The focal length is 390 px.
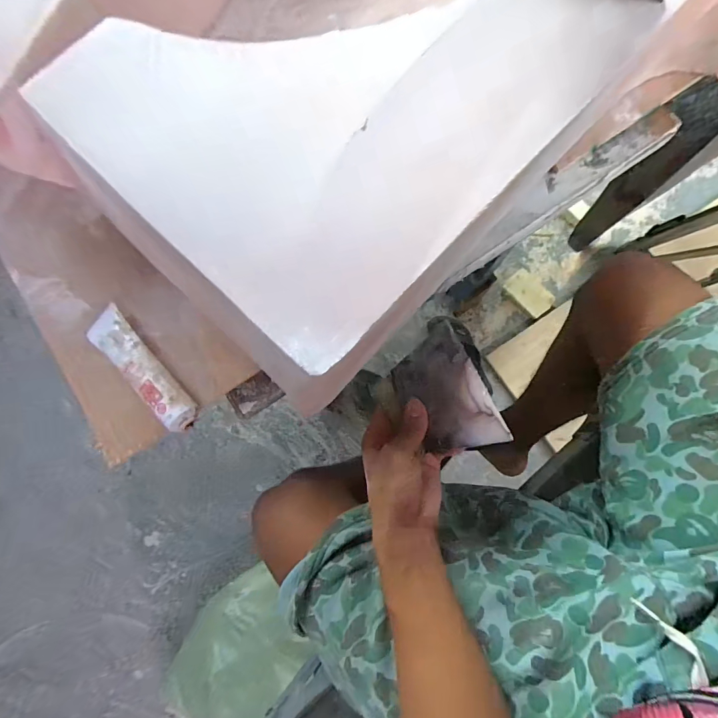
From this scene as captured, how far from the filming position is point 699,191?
1125mm

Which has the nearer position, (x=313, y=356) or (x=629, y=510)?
(x=313, y=356)

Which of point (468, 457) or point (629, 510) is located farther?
point (468, 457)

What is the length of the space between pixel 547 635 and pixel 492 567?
6.7cm

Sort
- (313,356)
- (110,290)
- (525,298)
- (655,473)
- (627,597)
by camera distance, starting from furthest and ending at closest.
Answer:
(525,298) → (110,290) → (655,473) → (627,597) → (313,356)

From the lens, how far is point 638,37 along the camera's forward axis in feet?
1.081

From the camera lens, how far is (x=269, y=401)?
1.421ft

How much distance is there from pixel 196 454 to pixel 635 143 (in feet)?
3.911

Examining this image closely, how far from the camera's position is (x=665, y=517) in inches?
14.36

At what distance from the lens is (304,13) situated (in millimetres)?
493

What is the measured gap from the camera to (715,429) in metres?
0.353

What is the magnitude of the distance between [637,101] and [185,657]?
1351mm

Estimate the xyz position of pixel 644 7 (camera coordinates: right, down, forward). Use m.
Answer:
(0.231, -0.285, 0.321)

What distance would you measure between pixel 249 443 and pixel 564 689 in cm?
97.0

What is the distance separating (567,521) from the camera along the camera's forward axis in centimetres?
42.6

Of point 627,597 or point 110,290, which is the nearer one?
point 627,597

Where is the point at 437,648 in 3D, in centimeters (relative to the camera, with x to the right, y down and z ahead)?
(6.2, 23.2, 31.5)

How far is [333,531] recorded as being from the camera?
412 millimetres

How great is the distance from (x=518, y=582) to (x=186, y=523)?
1.031 metres

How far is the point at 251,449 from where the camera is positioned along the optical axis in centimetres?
117.4

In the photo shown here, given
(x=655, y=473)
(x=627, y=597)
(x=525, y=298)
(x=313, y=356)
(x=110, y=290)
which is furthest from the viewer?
(x=525, y=298)

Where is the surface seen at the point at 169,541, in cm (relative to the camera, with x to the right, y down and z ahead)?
(-55.6, 53.3, 114.3)

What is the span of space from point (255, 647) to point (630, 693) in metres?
0.860
